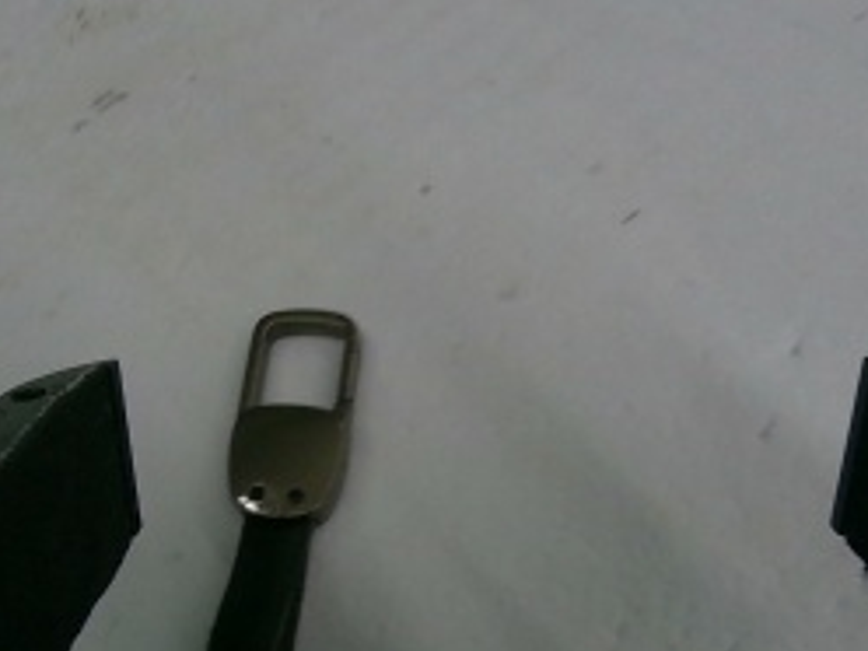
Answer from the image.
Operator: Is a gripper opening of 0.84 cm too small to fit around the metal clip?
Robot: yes
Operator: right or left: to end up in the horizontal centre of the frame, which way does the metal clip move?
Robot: right
